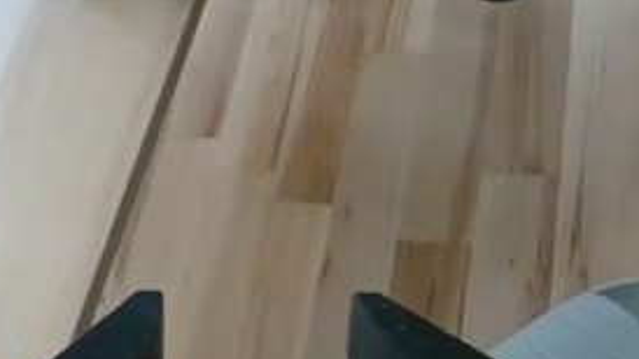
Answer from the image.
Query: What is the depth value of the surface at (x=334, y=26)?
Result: 56.1 centimetres
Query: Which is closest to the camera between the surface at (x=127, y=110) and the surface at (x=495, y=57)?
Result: the surface at (x=127, y=110)
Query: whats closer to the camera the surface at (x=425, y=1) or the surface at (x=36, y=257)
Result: the surface at (x=36, y=257)
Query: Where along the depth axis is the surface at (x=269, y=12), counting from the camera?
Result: 58.1 centimetres
